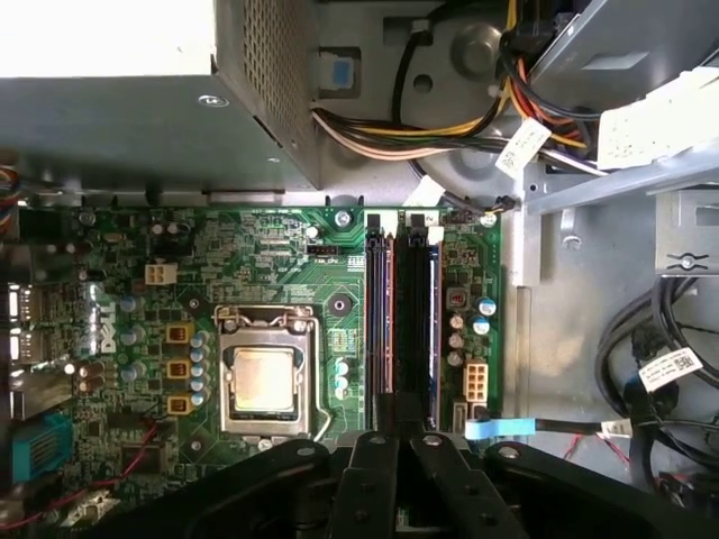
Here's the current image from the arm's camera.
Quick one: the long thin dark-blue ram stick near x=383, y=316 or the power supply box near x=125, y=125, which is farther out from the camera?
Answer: The long thin dark-blue ram stick.
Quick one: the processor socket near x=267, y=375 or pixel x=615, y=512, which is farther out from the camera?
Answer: The processor socket near x=267, y=375.
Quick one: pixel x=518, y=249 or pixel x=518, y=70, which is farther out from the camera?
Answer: Pixel x=518, y=249.
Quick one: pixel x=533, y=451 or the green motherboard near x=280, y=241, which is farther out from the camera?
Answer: The green motherboard near x=280, y=241.
